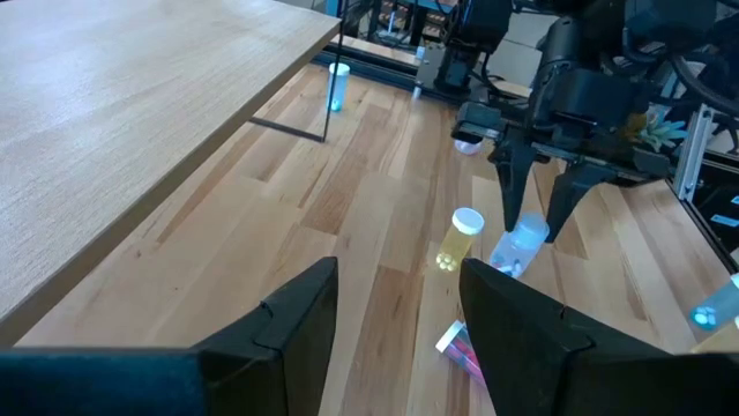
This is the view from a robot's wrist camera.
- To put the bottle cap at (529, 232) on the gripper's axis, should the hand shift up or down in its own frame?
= down
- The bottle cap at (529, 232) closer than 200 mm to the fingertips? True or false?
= false
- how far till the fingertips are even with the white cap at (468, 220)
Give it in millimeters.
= 203
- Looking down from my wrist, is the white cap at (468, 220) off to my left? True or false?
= false
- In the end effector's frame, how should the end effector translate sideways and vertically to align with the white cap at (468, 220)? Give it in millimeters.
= right by 72, then down by 61
